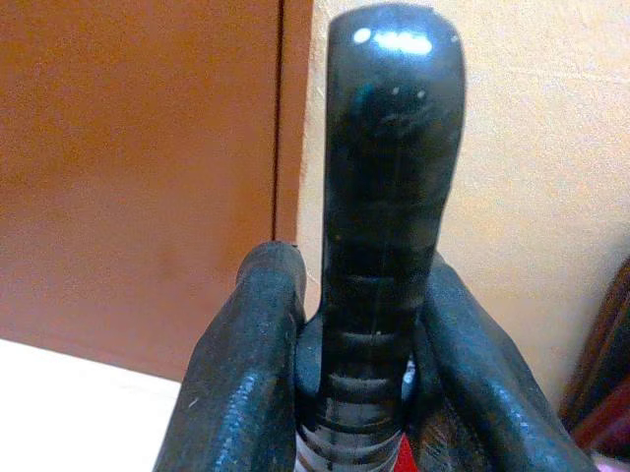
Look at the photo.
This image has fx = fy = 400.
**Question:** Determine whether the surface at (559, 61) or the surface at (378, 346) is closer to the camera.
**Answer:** surface at (378, 346)

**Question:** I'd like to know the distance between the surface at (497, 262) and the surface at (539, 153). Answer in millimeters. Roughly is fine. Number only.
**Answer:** 159

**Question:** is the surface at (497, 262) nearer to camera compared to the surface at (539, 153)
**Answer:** no

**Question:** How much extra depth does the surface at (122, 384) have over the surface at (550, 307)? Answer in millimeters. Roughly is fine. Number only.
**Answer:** 345

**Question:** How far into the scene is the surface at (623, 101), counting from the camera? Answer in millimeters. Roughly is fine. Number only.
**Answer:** 384

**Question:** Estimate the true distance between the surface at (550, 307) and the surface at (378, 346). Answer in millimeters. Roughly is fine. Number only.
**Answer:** 600

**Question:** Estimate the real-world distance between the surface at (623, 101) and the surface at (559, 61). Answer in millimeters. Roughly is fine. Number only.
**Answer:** 77

